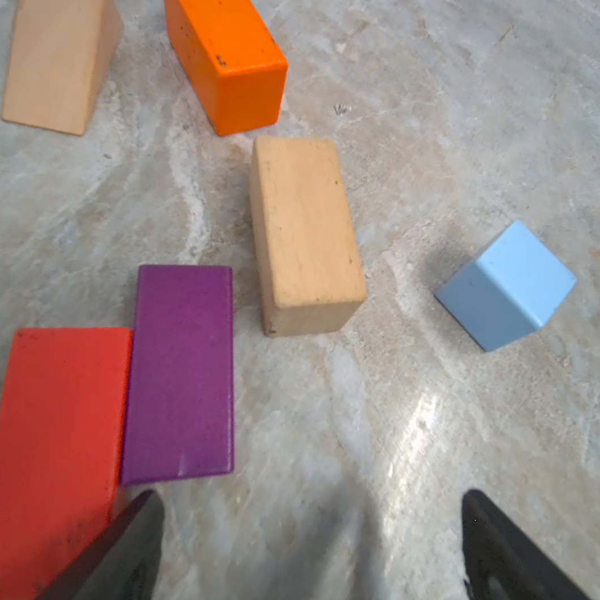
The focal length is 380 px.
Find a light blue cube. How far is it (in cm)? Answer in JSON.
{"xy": [505, 292], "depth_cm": 13.0}
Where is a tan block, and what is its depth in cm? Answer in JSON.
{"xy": [66, 32], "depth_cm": 14.5}
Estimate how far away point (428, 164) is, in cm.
18.4
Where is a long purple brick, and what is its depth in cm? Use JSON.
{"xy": [180, 408], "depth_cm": 10.6}
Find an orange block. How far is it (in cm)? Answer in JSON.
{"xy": [233, 61], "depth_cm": 14.0}
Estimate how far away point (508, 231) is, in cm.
13.9
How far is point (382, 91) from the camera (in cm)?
19.6
